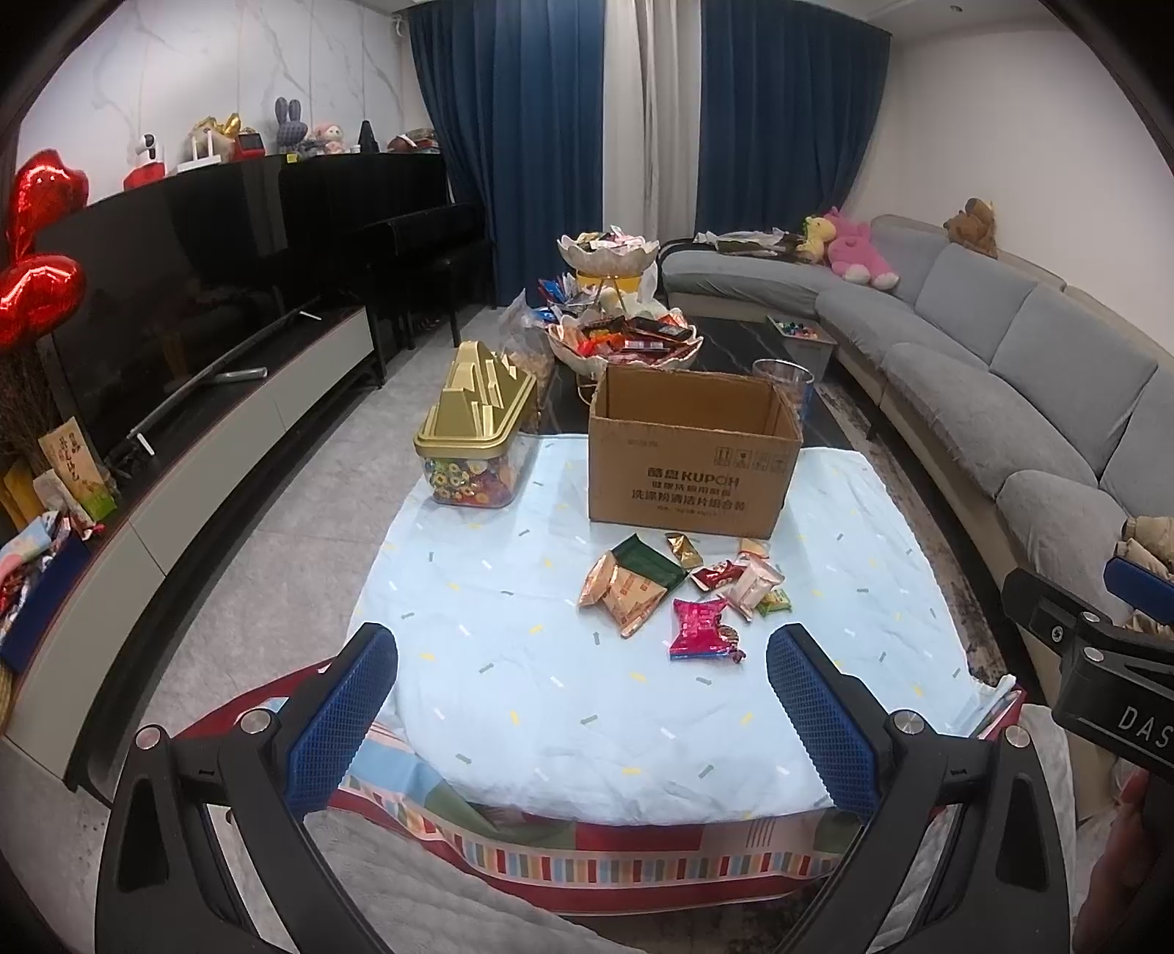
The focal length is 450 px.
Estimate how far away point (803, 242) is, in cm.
208.9
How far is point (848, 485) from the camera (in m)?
0.614
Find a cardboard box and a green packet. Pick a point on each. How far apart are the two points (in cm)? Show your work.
Cardboard box: at (698, 452), depth ≈ 47.0 cm
Green packet: at (633, 555), depth ≈ 51.5 cm
Offset across the image ≈ 13.2 cm
Depth offset = 51.5 − 47.0 = 4.5 cm
Distance = √(offset across the image² + depth offset²) = √(13.2² + 4.5²) = 13.9 cm
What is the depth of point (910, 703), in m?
0.341
